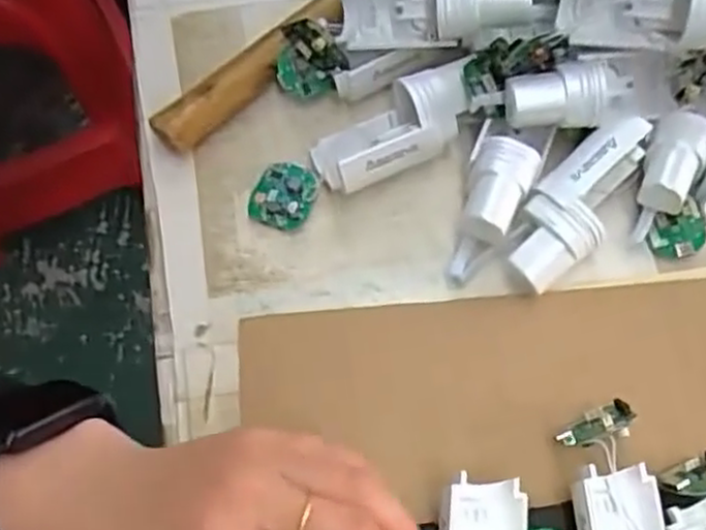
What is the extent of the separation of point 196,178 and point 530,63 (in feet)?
0.561

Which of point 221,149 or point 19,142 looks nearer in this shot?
point 221,149

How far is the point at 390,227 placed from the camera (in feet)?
1.252

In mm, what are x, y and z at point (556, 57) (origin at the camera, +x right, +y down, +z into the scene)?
(95, -97, 358)

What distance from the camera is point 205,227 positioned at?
383mm

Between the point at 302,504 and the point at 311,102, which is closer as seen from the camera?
the point at 302,504

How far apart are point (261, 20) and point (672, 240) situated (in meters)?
0.248

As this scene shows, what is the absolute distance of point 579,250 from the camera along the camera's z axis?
1.138 feet

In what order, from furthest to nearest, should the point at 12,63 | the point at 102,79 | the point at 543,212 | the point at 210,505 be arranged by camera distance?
the point at 12,63
the point at 102,79
the point at 543,212
the point at 210,505

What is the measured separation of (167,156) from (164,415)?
0.128 m

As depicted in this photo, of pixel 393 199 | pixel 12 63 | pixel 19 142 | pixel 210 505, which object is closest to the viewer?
pixel 210 505

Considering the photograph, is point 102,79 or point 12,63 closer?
point 102,79

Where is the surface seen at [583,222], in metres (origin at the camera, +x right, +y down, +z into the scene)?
(0.104, -0.019, 0.344)

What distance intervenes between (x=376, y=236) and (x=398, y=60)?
3.41 inches

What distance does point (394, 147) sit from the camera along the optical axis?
0.365 meters

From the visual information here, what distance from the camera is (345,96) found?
39.9 centimetres

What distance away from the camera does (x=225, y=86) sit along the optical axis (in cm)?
39.4

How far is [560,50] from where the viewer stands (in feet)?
1.162

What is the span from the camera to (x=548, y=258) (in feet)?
1.136

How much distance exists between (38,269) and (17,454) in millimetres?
939

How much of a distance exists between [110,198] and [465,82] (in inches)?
36.08

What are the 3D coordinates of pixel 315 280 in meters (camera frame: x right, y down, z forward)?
(-0.017, 0.007, 0.366)

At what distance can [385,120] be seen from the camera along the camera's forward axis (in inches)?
15.25
